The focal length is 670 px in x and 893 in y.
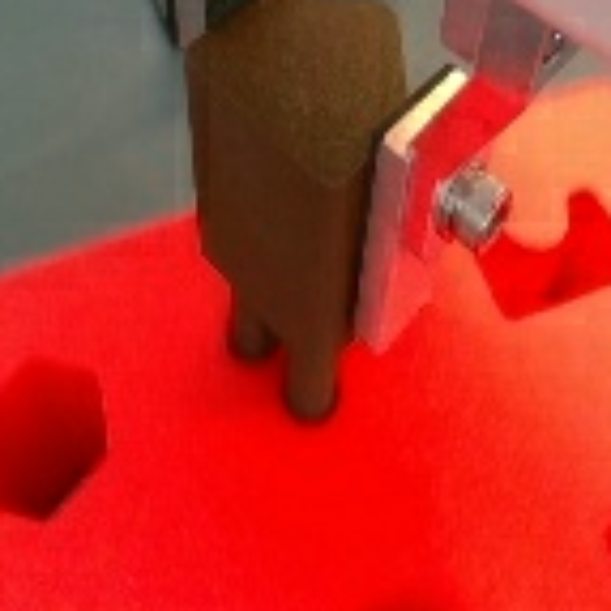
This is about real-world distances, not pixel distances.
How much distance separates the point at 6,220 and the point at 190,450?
0.15 metres

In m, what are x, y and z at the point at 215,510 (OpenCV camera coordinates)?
(-0.021, 0.035, 0.151)

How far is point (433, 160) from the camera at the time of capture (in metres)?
0.11

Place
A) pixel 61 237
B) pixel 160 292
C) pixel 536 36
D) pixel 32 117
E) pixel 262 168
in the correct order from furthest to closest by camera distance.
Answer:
1. pixel 32 117
2. pixel 61 237
3. pixel 160 292
4. pixel 262 168
5. pixel 536 36

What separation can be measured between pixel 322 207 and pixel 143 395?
0.238 feet

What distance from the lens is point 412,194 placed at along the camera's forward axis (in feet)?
0.37

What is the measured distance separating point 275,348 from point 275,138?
0.202 feet

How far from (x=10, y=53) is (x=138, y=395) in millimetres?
207

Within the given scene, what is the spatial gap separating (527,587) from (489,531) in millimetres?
12

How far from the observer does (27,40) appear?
31.8 centimetres

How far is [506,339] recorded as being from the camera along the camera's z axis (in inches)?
6.85

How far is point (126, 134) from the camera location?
0.940ft

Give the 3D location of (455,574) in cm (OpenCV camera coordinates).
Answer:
(3.2, 4.4, 14.5)

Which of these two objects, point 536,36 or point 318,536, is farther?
point 318,536

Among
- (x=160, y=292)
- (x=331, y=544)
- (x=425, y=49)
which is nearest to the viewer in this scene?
(x=331, y=544)

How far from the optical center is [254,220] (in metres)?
0.13

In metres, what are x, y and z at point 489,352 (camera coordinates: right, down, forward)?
(0.046, 0.009, 0.172)

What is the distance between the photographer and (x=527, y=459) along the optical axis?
0.520 ft

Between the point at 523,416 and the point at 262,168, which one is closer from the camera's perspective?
the point at 262,168

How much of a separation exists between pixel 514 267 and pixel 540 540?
66mm

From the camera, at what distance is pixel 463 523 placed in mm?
150

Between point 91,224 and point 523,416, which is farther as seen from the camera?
point 91,224

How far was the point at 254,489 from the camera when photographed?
153mm
